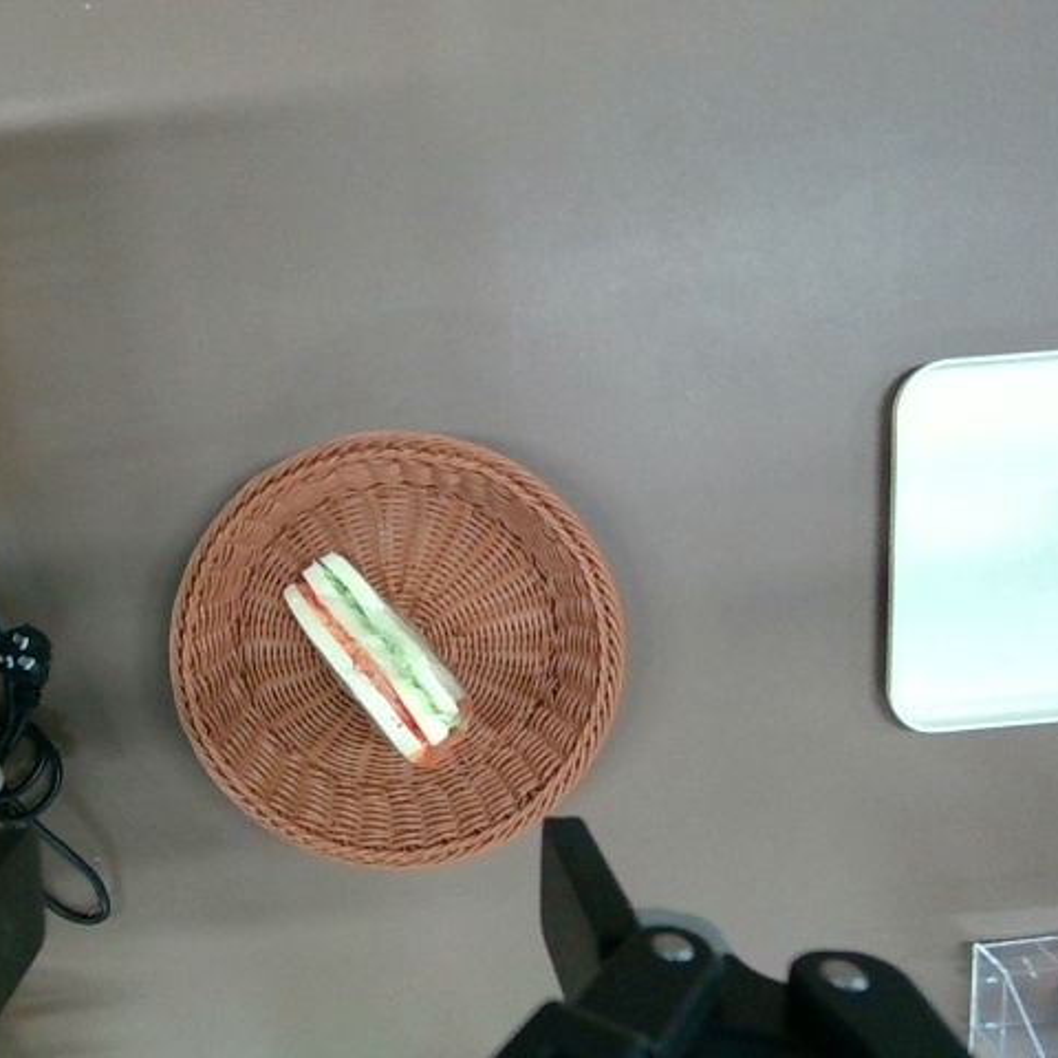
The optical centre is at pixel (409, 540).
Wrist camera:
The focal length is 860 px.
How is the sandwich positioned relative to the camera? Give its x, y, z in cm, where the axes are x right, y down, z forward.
[-2.0, 7.0, 51.0]
